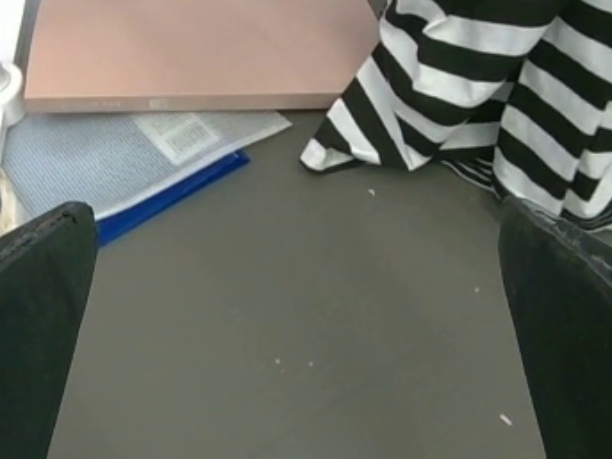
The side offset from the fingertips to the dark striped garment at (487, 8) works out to 4.6in right.
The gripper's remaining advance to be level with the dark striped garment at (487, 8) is 9.6in.
